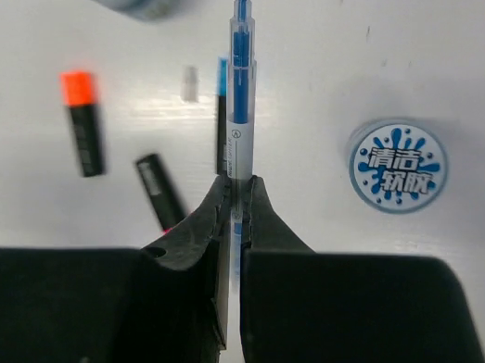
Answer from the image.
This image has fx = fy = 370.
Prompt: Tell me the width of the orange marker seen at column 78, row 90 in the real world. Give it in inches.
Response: 1.0

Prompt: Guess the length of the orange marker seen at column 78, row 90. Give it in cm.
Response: 10.4

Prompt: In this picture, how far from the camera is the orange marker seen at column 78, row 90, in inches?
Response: 13.9

